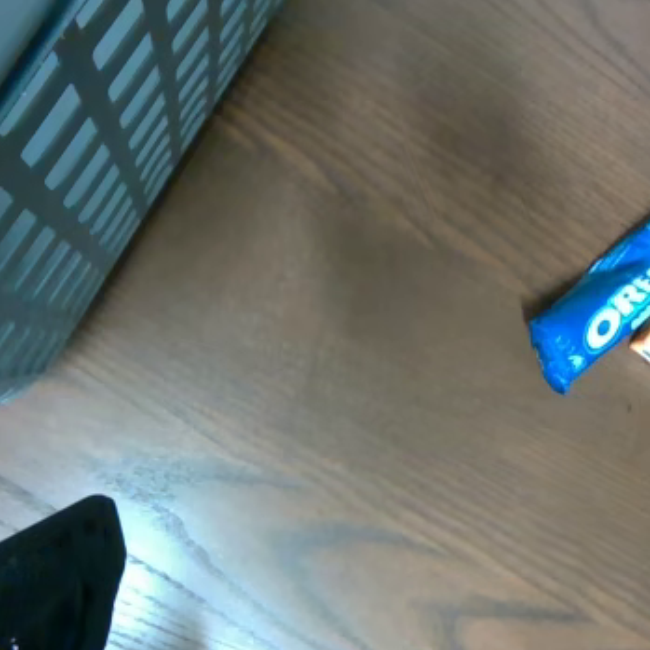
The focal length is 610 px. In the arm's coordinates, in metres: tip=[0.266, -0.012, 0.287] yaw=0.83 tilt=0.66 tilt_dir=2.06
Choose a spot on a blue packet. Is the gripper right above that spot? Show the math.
Blue packet: pixel (632, 280)
Spot straight below the gripper: (285, 442)
Error right in the image ≈ 0.226 m
Error up in the image ≈ 0.109 m
Image right, in the arm's axes = (cos(yaw), sin(yaw)) = (cos(0.83), sin(0.83)) = (0.675, 0.738)
Image up, in the arm's axes = (-sin(yaw), cos(yaw)) = (-0.738, 0.675)
Move = error right × image right + error up × image up = 0.226 × (0.675, 0.738) + 0.109 × (-0.738, 0.675) = (0.072, 0.240) m
Goal = tip + move = (0.266, -0.012) + (0.072, 0.240) = (0.338, 0.228) m
Length of the move = √(0.072² + 0.240²) = 0.251 m
Lined up (within 0.02 m)? 0.251 ≥ 0.02, so no
